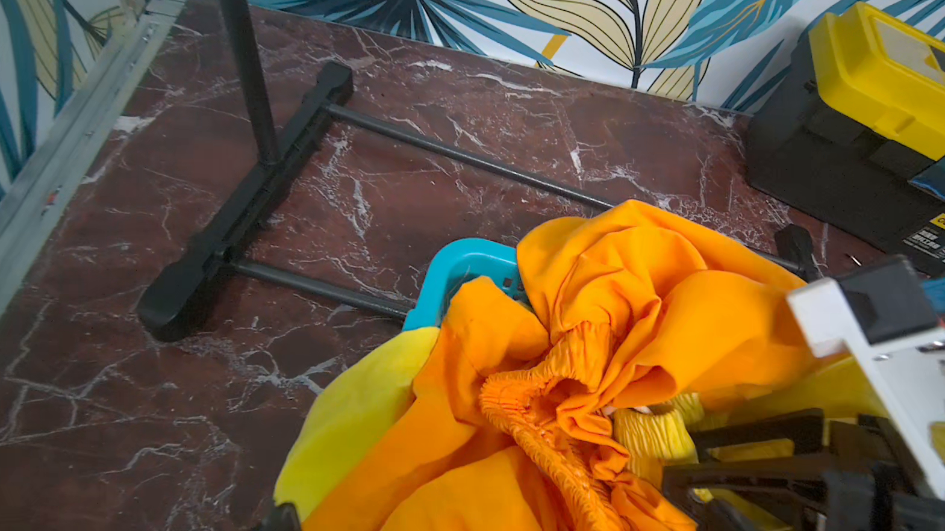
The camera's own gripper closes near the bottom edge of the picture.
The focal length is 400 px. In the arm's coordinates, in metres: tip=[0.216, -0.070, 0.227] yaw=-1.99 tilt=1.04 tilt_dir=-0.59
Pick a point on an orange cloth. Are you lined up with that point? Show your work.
Orange cloth: at (492, 493)
Going straight down, the gripper lands at: (441, 529)
Gap right in the picture ≈ 0.023 m
Gap up in the picture ≈ 0.015 m
Picture right, in the arm's axes = (cos(yaw), sin(yaw)) = (cos(-1.99), sin(-1.99)) = (-0.407, -0.913)
Picture up, in the arm's axes = (-sin(yaw), cos(yaw)) = (0.913, -0.407)
Move = gap right × picture right + gap up × picture up = 0.023 × (-0.407, -0.913) + 0.015 × (0.913, -0.407) = (0.004, -0.027) m
New position = tip + move = (0.216, -0.070) + (0.004, -0.027) = (0.220, -0.097) m
Length of the move = √(0.004² + (-0.027)²) = 0.027 m
Lined up (within 0.02 m)? 0.027 ≥ 0.02, so no
